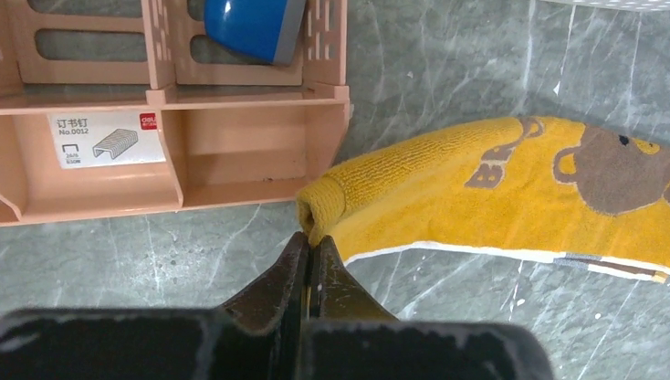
**What's the z-distance of point (148, 343) from the camera?
1: 32 millimeters
2: 63 millimeters**
1: 32 millimeters

**What's the z-distance of point (513, 193) from the camera?
1: 213 millimeters
2: 138 millimeters
3: 328 millimeters**
3: 328 millimeters

**What's the z-distance of point (514, 252) from the camera?
1: 188 millimeters
2: 346 millimeters**
2: 346 millimeters

**What's the z-distance of point (4, 16) from the camera?
1: 124 millimeters
2: 201 millimeters**
2: 201 millimeters

**What's the z-distance of point (616, 100) from the camera?
1: 180 millimeters
2: 341 millimeters**
2: 341 millimeters

**What's the z-distance of point (659, 65) from the camera?
1: 343 millimeters
2: 238 millimeters
3: 164 millimeters**
1: 343 millimeters

**What is the true 3D distance from point (513, 193) to point (361, 297)?
1: 135 millimeters
2: 31 millimeters
3: 65 millimeters
4: 283 millimeters**
4: 283 millimeters

